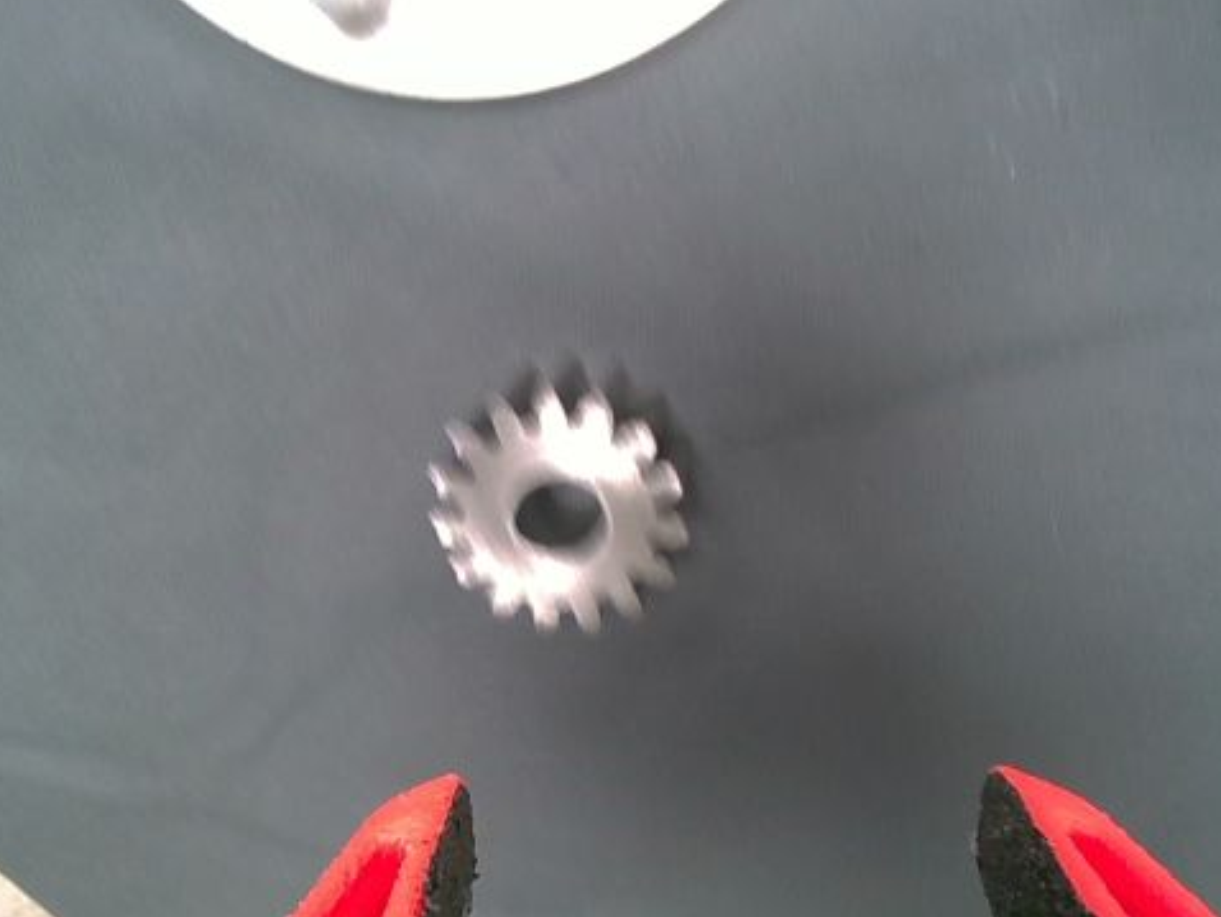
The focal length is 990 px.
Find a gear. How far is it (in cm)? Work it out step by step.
Position in the image: (588, 463)
Endpoints: (559, 399), (559, 614)
Apparent span = 614 - 399 = 215 px
Real span ≈ 3.7 cm
Depth = focal length · real span / apparent span = 990 · 3.7 / 215 = 17.0 cm
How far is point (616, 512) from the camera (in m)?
0.159
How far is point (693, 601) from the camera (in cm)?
19.2
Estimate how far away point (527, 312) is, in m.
0.171
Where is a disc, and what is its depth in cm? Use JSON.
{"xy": [407, 16], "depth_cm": 14.8}
